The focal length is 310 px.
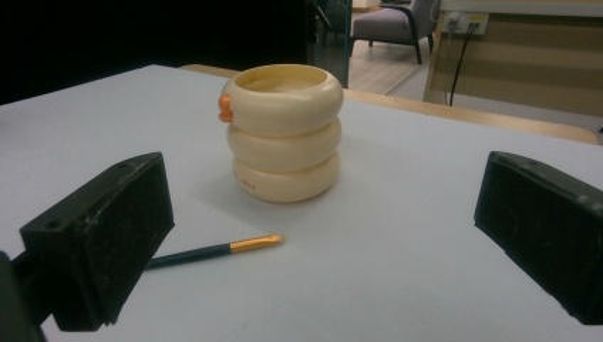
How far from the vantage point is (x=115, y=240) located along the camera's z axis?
6.5cm

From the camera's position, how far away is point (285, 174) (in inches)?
10.08

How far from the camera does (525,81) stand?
1.319 m

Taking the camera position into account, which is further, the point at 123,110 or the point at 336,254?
the point at 123,110

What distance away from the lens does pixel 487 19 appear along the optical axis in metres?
1.291

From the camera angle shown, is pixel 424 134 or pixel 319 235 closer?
pixel 319 235

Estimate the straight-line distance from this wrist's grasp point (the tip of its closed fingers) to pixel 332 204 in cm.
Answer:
16.2

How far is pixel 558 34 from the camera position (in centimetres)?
119.7

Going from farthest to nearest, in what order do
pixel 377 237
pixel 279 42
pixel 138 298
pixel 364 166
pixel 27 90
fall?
pixel 279 42, pixel 27 90, pixel 364 166, pixel 377 237, pixel 138 298

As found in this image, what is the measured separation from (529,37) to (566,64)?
0.177m

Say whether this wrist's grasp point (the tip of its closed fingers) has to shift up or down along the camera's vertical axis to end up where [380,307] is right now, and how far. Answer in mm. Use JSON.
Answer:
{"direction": "down", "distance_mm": 77}

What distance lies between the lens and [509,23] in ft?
4.130

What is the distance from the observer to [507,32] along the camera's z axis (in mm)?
1277

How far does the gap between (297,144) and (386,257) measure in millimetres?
106

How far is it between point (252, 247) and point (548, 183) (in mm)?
194

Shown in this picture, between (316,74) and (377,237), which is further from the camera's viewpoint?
(316,74)

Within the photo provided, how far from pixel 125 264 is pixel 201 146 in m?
0.314

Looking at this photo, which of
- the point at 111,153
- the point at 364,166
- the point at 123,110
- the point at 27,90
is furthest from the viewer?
the point at 27,90

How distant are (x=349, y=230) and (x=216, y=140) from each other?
21.1cm

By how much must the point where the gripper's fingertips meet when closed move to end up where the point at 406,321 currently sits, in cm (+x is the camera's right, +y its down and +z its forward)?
(5.3, 8.2, 6.8)

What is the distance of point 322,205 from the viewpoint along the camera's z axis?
0.888 ft

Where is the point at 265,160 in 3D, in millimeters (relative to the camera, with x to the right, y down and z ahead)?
(-29, -8, 248)

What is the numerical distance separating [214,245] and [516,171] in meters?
0.202

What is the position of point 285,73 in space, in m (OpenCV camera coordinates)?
(-0.015, -0.092, 0.294)

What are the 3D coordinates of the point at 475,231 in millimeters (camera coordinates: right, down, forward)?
(134, 47, 237)

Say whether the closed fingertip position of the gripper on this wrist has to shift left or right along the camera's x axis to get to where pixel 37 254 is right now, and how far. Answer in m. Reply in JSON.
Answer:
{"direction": "left", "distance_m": 0.057}

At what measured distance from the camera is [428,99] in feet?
5.206
